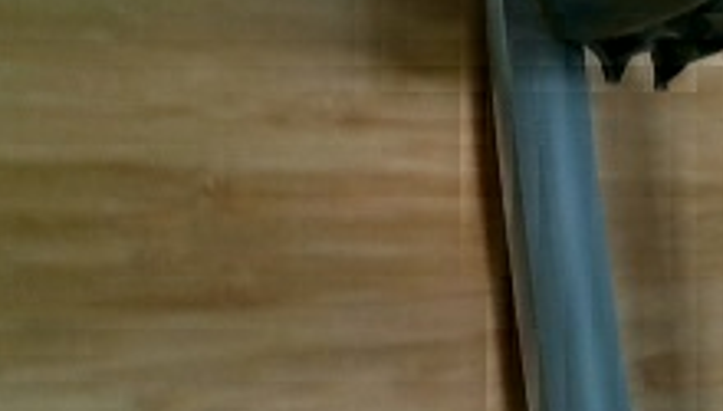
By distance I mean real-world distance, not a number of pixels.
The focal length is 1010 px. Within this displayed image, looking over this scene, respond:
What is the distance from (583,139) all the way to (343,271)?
4.9 cm

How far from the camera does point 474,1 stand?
0.194m

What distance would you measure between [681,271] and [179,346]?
11.0 centimetres

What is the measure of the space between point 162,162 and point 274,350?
33mm

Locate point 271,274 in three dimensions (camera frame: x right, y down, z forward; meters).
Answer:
(-0.014, 0.011, 0.160)

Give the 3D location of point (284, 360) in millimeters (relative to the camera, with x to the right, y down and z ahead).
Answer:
(-12, 24, 158)

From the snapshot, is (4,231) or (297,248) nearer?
(4,231)

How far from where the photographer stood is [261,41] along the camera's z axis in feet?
0.553

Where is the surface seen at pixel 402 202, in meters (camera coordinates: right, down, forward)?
(0.007, -0.001, 0.176)

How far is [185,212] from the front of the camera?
0.511 feet

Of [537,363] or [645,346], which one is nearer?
[537,363]

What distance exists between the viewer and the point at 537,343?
0.565 ft

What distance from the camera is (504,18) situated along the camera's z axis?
18.3 centimetres

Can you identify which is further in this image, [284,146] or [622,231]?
[622,231]

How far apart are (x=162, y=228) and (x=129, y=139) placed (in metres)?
0.014

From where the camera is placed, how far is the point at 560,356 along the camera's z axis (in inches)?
6.67

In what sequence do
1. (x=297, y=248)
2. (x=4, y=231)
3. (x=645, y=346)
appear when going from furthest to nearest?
(x=645, y=346) → (x=297, y=248) → (x=4, y=231)

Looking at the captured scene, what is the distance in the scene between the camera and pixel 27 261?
5.62 inches

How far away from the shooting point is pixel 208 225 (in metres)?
0.157

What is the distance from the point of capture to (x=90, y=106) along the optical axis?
15.2 cm

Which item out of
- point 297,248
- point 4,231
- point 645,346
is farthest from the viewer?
point 645,346

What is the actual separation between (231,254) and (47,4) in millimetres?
44
